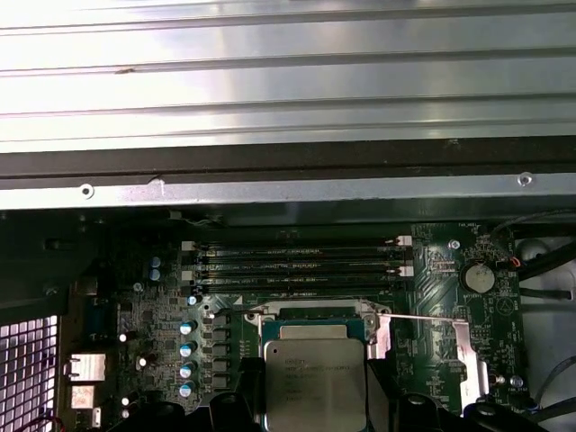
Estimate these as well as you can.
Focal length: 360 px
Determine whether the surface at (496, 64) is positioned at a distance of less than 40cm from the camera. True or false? true
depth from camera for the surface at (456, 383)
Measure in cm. Close to 24.3cm.
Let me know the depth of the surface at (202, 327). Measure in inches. 9.9in, roughly.
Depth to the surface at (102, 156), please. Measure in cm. 11.4cm or so.
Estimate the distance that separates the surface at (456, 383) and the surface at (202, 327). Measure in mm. Looks like 180mm.
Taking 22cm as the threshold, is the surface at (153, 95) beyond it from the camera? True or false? true
